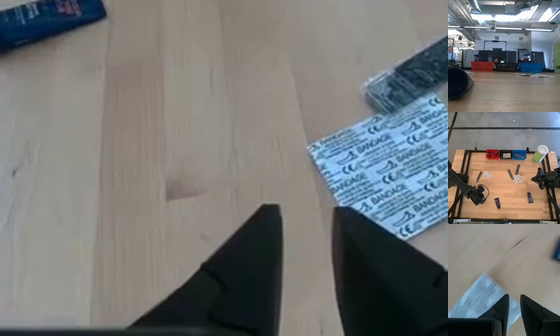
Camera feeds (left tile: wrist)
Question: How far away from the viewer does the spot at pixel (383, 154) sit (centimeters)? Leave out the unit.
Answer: 30.0

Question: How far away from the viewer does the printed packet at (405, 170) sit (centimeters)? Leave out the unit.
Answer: 29.2

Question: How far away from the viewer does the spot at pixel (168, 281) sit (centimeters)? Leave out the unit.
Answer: 29.5

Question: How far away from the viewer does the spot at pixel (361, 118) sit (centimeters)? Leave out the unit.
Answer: 31.8

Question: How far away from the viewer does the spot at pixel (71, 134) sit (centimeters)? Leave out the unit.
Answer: 36.9

